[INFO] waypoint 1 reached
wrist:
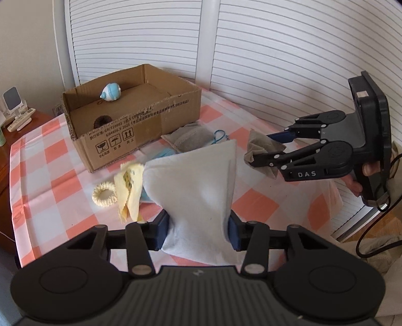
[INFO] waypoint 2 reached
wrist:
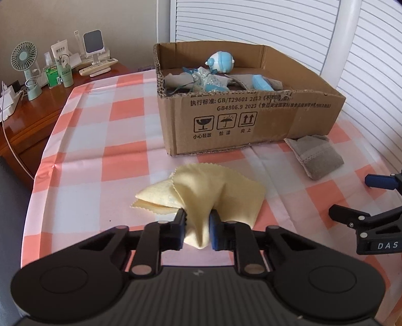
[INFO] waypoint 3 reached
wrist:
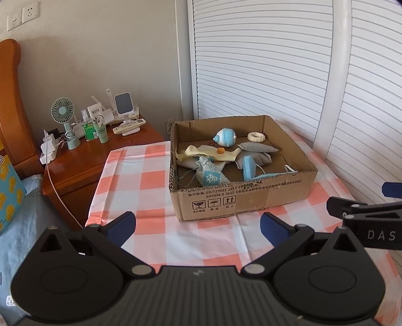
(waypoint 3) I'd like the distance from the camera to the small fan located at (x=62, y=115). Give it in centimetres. 57.1 cm.
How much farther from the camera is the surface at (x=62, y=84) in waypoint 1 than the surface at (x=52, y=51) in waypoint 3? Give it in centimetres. 23.6 cm.
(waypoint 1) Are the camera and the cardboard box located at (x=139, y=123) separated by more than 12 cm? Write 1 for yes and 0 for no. 1
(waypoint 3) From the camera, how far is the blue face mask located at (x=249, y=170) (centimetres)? 31.8 cm.
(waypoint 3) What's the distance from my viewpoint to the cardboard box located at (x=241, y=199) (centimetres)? 29.0 cm.
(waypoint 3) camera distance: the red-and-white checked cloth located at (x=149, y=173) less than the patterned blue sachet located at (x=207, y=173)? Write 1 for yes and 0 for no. 0
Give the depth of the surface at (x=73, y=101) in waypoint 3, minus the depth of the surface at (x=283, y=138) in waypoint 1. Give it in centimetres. 45.8 cm.
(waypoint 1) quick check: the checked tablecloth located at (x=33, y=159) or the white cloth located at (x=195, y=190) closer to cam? The white cloth.
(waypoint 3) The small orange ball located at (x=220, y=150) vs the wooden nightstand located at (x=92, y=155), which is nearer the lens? The small orange ball.
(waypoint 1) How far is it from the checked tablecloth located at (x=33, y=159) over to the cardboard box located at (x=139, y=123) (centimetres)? 25.8 cm.
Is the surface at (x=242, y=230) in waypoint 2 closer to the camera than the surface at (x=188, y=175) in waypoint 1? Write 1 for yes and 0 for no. 1
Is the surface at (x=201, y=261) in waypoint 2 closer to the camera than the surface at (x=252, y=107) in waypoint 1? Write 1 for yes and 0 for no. 1
